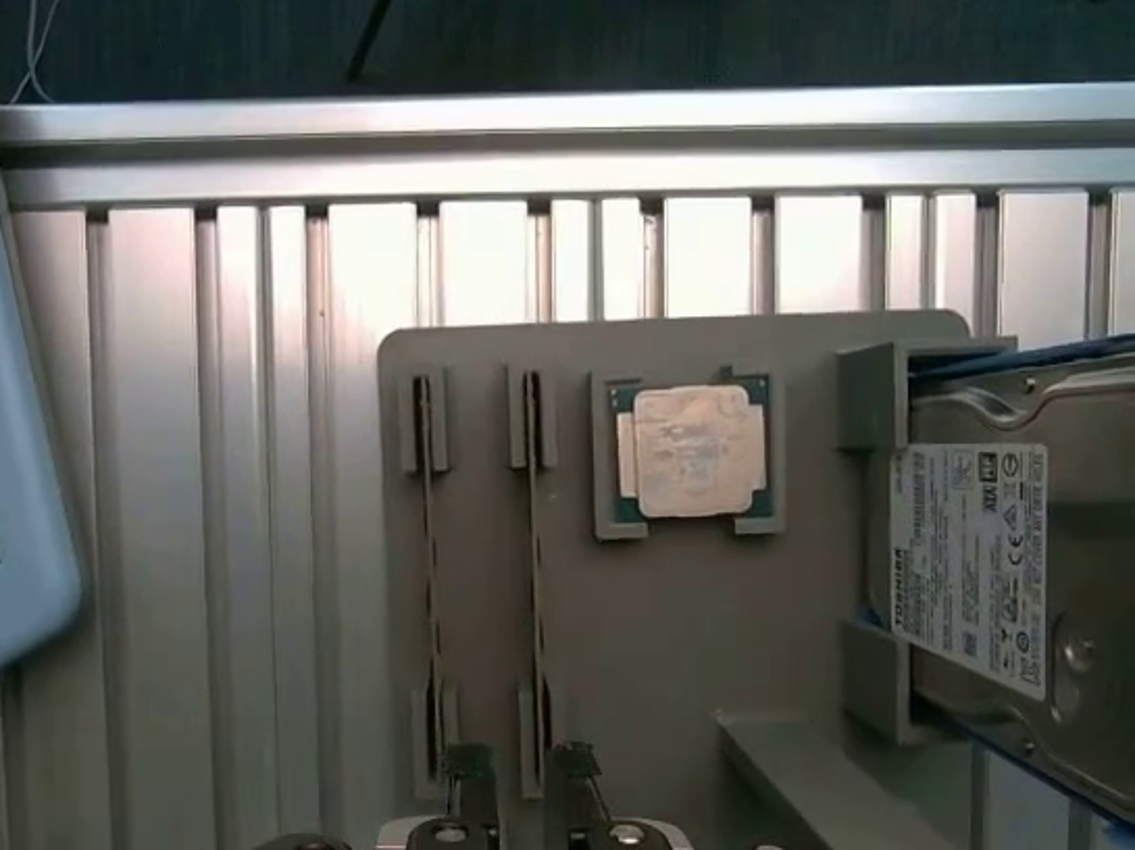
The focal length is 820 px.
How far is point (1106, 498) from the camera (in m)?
0.172
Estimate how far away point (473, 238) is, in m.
0.294
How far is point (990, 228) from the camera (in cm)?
29.2
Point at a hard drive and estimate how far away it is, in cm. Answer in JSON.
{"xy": [1002, 515], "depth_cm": 20.6}
